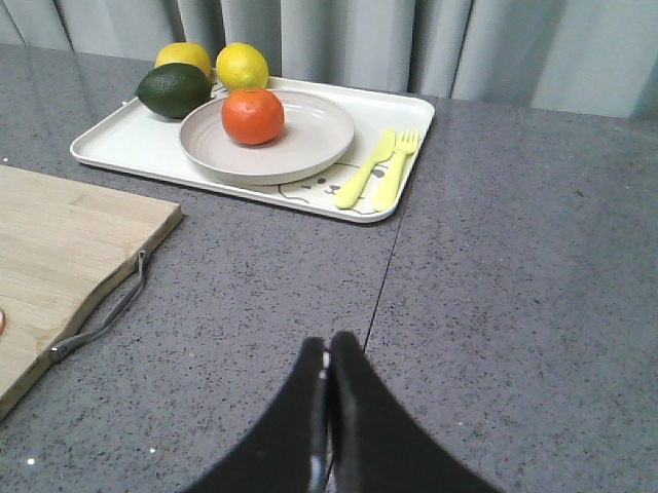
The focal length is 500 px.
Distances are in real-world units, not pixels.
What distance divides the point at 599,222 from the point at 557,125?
0.640ft

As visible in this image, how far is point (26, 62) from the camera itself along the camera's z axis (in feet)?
2.595

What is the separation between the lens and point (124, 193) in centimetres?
49.9

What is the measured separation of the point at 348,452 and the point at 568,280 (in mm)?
410

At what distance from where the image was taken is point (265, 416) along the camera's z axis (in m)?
0.080

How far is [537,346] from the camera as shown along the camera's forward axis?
14.89 inches

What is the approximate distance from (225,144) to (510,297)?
0.361 metres

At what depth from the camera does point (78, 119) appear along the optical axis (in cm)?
65.0

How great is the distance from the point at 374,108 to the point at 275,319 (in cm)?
37.5

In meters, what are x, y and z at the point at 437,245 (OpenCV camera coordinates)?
(0.102, 0.010, 0.465)

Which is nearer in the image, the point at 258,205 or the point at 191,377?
the point at 191,377

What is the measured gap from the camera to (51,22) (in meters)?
0.809

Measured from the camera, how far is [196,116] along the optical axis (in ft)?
1.977

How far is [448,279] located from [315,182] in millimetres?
183

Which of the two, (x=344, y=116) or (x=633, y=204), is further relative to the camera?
(x=344, y=116)

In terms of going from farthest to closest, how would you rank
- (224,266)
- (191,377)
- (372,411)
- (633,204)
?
1. (633,204)
2. (224,266)
3. (191,377)
4. (372,411)

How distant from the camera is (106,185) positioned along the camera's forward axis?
539 mm

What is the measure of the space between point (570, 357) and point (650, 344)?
66 mm

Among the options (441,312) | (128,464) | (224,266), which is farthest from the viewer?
(224,266)

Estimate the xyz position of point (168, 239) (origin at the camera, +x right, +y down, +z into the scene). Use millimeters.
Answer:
(-146, 5, 470)

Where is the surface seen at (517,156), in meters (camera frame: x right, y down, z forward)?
(0.220, -0.090, 0.585)

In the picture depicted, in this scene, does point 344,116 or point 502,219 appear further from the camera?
point 344,116

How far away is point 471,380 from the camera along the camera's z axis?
356mm
